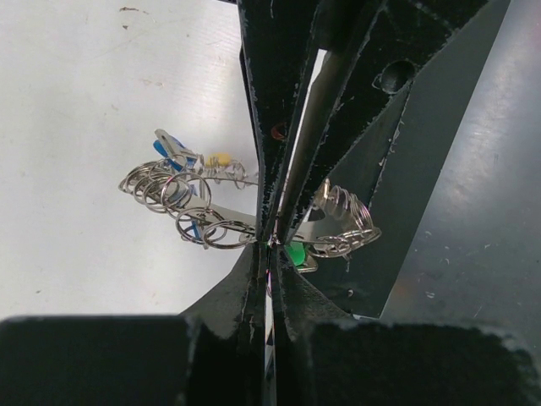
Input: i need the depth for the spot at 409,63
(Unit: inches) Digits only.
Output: 3.4
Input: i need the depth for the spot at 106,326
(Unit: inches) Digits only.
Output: 1.3
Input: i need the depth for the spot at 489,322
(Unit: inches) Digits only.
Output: 18.2
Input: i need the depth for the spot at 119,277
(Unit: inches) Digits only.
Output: 16.4
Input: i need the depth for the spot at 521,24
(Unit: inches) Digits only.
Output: 14.9
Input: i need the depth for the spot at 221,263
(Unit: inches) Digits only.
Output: 16.5
